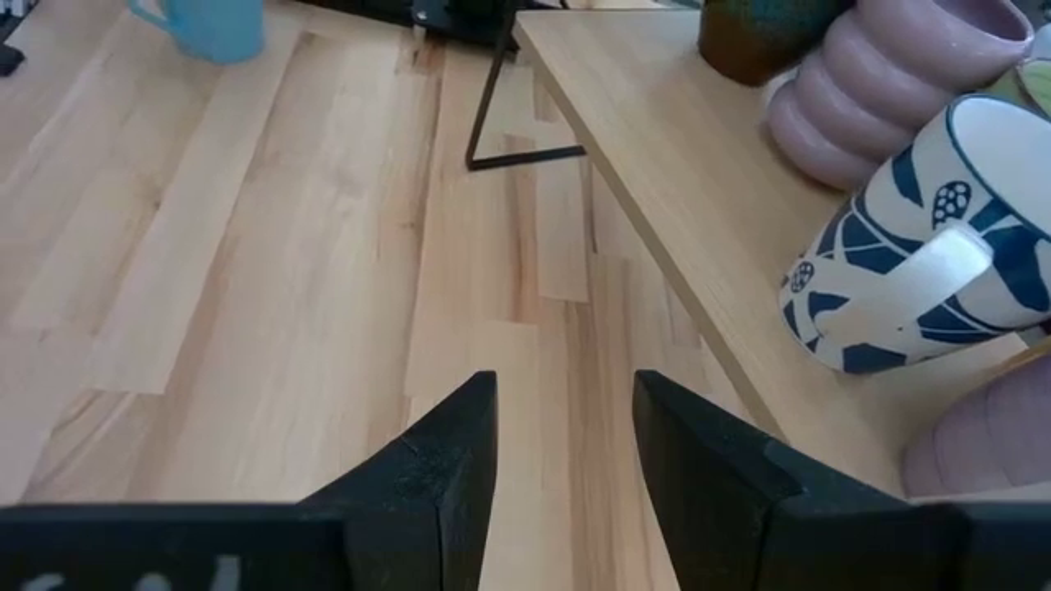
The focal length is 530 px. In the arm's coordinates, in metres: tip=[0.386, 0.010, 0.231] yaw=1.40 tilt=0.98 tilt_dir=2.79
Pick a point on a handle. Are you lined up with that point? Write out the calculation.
Handle: pixel (950, 261)
Where the gripper would land if lowered straight down: (434, 563)
Gap right in the picture ≈ 0.133 m
Gap up in the picture ≈ 0.060 m
Picture right, in the arm's axes = (cos(yaw), sin(yaw)) = (cos(1.40), sin(1.40)) = (0.170, 0.985)
Picture up, in the arm's axes = (-sin(yaw), cos(yaw)) = (-0.985, 0.170)
Move = gap right × picture right + gap up × picture up = 0.133 × (0.170, 0.985) + 0.060 × (-0.985, 0.170) = (-0.036, 0.141) m
Goal = tip + move = (0.386, 0.010) + (-0.036, 0.141) = (0.350, 0.151) m
Distance to move = √((-0.036)² + 0.141²) = 0.146 m
Lined up (within 0.02 m)? 0.146 ≥ 0.02, so no
